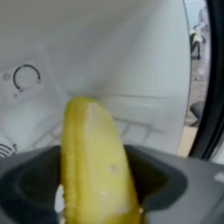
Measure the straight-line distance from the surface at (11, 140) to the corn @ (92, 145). Approx. 13.0 centimeters
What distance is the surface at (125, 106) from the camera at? Approx. 15.6 centimeters
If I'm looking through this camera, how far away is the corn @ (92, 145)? Approx. 10.1 centimeters
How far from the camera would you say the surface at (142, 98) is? Approx. 13.8 centimeters
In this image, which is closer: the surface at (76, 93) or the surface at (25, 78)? The surface at (25, 78)
